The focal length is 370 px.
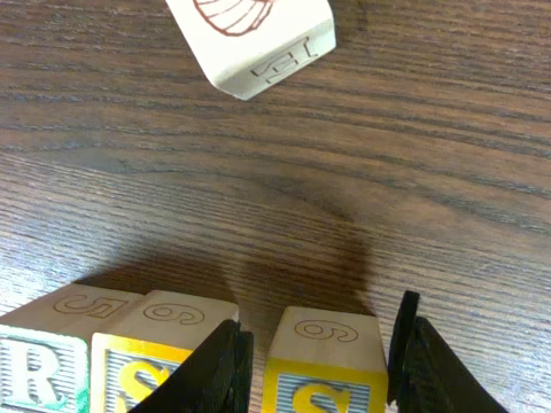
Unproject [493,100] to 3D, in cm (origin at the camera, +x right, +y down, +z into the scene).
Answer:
(6.2, -3.0, 10.1)

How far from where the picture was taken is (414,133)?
0.349 ft

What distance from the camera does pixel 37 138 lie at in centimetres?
12.9

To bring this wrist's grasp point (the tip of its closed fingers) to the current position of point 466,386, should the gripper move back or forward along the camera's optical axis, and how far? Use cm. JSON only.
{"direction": "back", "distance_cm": 3.6}

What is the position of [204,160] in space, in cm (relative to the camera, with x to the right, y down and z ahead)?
(-2.2, -1.5, 11.9)

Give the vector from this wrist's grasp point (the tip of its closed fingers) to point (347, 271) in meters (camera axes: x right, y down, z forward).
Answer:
(0.017, -0.014, 0.021)

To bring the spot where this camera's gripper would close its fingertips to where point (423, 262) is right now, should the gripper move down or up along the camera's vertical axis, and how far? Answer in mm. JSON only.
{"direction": "up", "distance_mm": 18}

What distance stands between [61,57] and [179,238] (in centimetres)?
6.9

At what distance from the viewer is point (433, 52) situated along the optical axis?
0.10 m

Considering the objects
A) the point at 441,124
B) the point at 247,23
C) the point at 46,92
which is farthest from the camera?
the point at 46,92

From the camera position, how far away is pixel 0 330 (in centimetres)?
10.4

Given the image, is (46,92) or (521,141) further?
(46,92)

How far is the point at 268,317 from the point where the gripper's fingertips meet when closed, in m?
0.03

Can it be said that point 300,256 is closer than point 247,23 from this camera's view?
No

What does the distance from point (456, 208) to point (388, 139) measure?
2.9 cm

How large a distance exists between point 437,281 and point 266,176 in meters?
0.06

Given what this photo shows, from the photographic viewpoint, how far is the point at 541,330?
0.353ft

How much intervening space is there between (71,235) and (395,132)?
0.368ft

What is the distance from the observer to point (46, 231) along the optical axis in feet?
0.44

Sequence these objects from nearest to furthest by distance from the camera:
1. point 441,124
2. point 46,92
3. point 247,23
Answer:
point 247,23 → point 441,124 → point 46,92

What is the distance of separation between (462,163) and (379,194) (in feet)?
0.08

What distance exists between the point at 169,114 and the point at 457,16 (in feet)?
0.29

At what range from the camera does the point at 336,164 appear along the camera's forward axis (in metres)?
0.11

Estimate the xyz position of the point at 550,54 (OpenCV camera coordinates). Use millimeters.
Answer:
(76, -42, 97)

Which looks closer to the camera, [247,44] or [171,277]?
[247,44]

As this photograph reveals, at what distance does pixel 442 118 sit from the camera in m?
0.10

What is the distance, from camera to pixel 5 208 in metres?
0.14
